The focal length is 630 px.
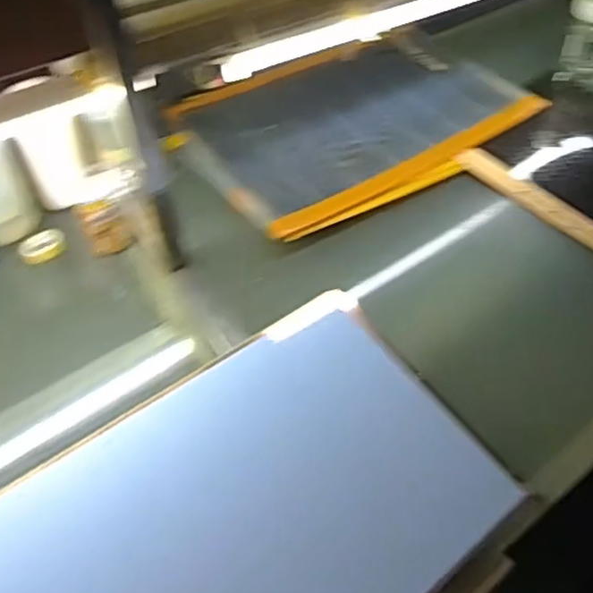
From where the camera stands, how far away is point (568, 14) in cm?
113.7

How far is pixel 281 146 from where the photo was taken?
41.29 inches

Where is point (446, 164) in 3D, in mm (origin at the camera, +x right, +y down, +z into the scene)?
(232, -203, 938)

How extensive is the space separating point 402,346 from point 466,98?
53.8 cm

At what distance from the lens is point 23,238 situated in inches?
36.23

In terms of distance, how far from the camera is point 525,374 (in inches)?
29.40

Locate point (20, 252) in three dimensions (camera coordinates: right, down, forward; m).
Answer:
(-0.356, -0.064, 0.888)

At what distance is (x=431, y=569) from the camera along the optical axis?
643 mm

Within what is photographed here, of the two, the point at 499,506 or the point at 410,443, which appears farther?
the point at 410,443

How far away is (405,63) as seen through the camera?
3.745ft

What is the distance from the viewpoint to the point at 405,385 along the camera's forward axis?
73.9 centimetres

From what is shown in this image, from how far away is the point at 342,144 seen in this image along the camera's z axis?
105.1cm

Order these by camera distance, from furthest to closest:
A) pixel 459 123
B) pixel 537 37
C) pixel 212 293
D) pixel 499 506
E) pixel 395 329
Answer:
pixel 537 37, pixel 459 123, pixel 212 293, pixel 395 329, pixel 499 506

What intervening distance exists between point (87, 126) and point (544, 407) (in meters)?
0.67

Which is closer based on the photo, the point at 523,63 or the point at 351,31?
the point at 351,31

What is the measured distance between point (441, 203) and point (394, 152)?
12.5 cm

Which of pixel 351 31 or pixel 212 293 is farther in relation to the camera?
pixel 212 293

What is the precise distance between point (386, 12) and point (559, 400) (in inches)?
20.41

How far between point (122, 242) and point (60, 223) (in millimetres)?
87

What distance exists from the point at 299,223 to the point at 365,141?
27.7cm

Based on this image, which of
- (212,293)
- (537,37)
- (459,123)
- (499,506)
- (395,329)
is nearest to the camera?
(499,506)

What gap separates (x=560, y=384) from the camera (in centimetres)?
72.8

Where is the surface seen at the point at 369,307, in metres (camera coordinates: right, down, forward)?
(0.097, 0.012, 0.828)
